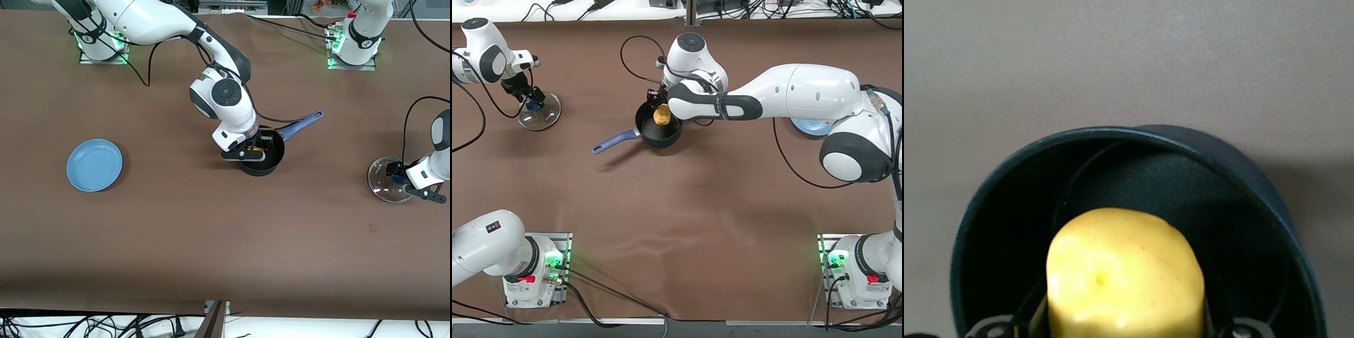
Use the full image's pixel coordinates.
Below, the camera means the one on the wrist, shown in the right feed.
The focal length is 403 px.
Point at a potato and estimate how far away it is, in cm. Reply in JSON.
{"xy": [1125, 300], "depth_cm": 12.6}
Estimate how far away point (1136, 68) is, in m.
0.248
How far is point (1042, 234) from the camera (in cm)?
24.1
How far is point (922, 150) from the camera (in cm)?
30.2
